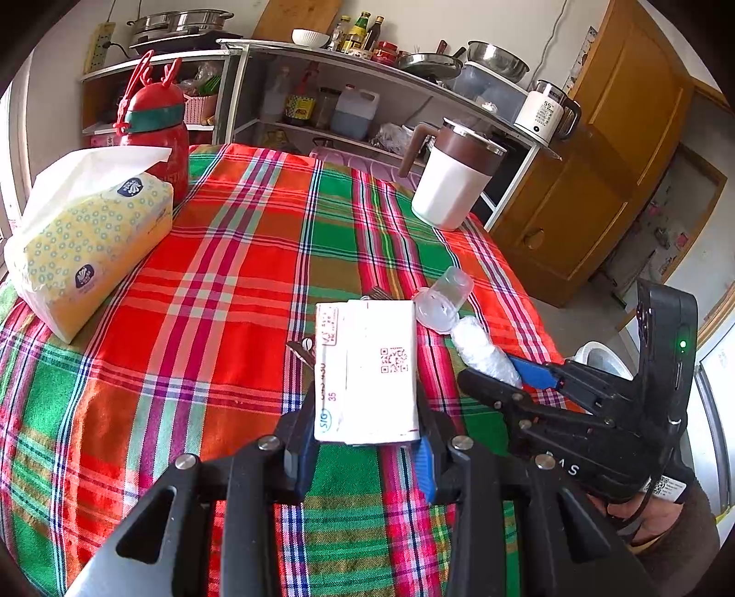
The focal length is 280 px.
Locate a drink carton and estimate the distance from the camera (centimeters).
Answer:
(370, 370), 10.1 centimeters

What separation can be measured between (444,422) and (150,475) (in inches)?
5.48

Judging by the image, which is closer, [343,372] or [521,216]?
[343,372]

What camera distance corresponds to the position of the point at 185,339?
0.479ft

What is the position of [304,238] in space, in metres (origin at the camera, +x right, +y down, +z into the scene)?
(-0.053, -0.070, 0.244)

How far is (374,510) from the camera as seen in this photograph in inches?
4.79

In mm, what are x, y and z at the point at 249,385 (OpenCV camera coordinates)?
(-63, 39, 144)

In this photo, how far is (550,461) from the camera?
0.06 m

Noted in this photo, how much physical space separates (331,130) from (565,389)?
1171mm

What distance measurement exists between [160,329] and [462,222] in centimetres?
36.2

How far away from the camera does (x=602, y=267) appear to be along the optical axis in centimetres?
216.6

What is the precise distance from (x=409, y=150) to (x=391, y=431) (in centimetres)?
37.2

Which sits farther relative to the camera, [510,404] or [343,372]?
[510,404]

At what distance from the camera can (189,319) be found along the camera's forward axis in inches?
6.11

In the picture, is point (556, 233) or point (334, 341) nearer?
point (334, 341)

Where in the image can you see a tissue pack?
[87, 239]

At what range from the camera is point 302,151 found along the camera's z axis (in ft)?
3.47

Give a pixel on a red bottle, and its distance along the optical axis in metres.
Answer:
(156,124), 0.152 metres

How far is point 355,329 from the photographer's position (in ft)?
0.35

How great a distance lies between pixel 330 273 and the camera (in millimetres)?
224
